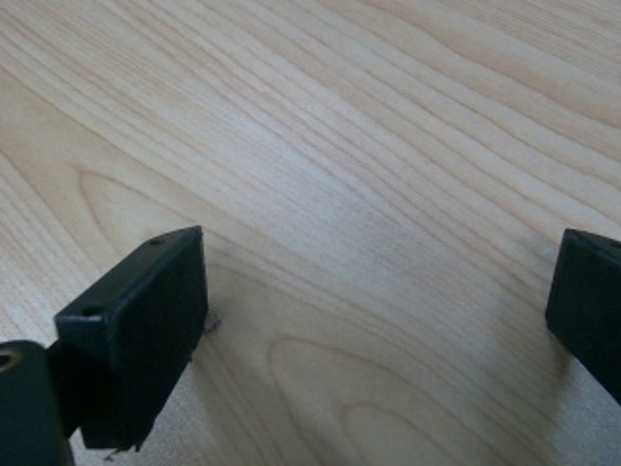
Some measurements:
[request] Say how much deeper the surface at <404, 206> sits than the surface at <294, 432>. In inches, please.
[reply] about 0.9 inches
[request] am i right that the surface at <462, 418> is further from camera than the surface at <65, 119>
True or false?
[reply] false
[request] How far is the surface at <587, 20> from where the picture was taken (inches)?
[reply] about 5.6 inches
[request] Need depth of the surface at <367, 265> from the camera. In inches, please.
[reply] about 4.2 inches
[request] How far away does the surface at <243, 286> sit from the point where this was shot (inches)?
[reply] about 4.1 inches
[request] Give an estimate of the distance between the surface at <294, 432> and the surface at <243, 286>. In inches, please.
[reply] about 1.4 inches
